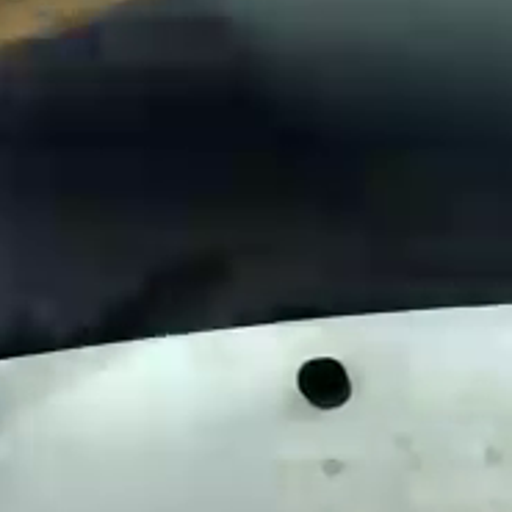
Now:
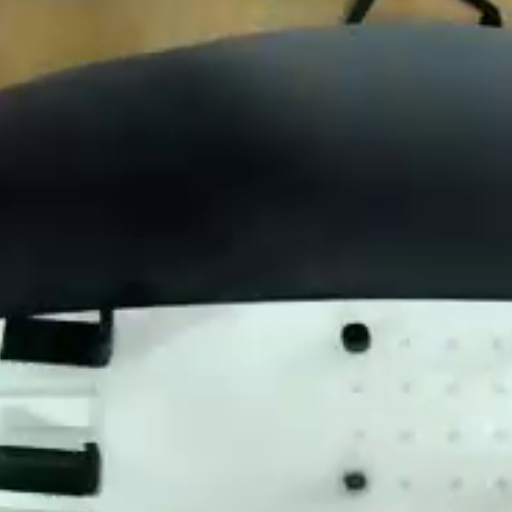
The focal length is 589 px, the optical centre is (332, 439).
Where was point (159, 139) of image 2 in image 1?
[52, 120]
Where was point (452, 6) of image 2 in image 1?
out of view
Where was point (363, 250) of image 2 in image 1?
[333, 234]
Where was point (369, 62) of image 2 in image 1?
out of view
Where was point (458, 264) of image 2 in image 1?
[486, 243]
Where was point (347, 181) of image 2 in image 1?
[303, 135]
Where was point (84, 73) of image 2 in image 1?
out of view
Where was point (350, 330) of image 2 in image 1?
[309, 369]
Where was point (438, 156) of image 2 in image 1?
[439, 87]
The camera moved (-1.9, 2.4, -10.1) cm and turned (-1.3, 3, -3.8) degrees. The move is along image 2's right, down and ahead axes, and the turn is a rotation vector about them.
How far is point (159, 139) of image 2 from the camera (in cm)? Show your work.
Same point in image 1: (52, 120)
Lens distortion: too large to triangulate
Depth ≈ 28.3 cm
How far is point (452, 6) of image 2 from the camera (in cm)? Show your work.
Same point in image 1: out of view, so can't triangulate
Depth ≈ 111.8 cm
